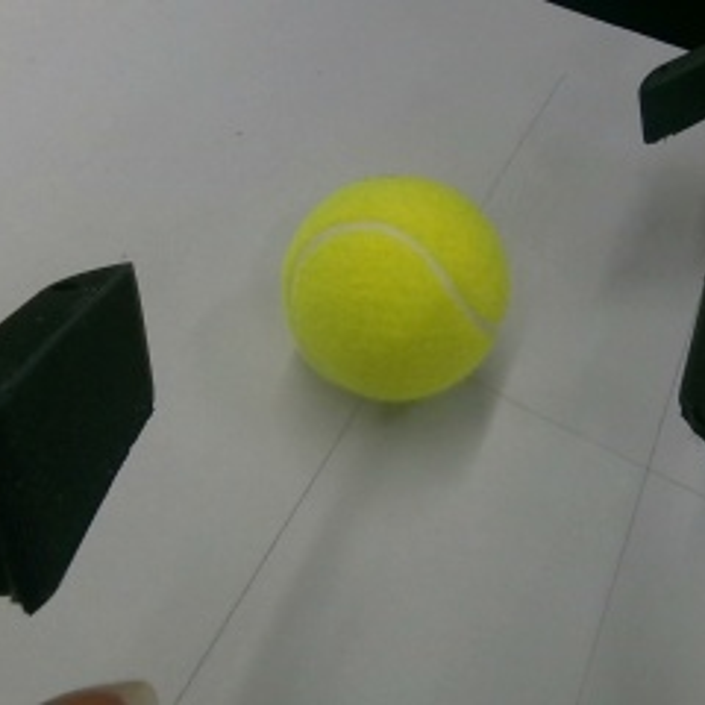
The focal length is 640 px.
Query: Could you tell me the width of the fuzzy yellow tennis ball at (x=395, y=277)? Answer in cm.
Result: about 6.3 cm
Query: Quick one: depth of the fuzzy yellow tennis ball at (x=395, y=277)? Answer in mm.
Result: about 164 mm
